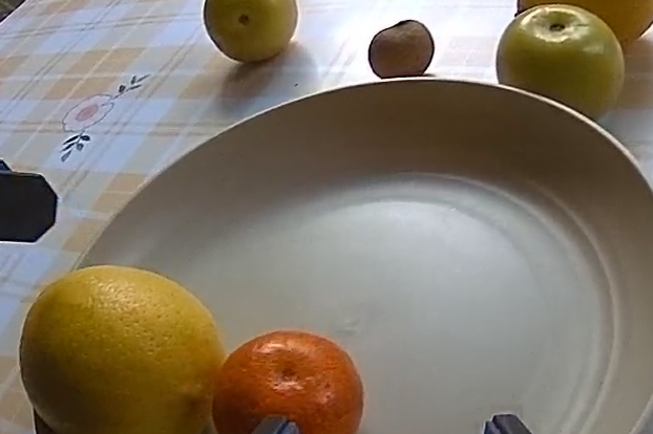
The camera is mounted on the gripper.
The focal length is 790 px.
Question: If the picture loses rows of pixels from its bottom, does the lemon outlast the small brown fruit at (401, 49)?
Options: no | yes
Answer: no

Question: If a bug swapped left and right in a detector, which object would it wrongly call the right one, the lemon or the green apple?
Options: the green apple | the lemon
Answer: the lemon

Question: Treated as a south-up map, would the lemon lie to the north of the small brown fruit at (401, 49)?
Options: yes | no
Answer: yes

Question: If I put my fingers on the left side of the green apple, from the camera's view, are they between the green apple and the mandarin at (291, 393)?
Options: yes | no
Answer: yes

Question: If this image were rotated a full 360 degrees, on which side of the small brown fruit at (401, 49) would the mandarin at (291, 393) be, right or left?
Options: right | left
Answer: left

Question: Would denying that the small brown fruit at (401, 49) is to the right of the lemon be a mistake?
Options: no | yes
Answer: yes

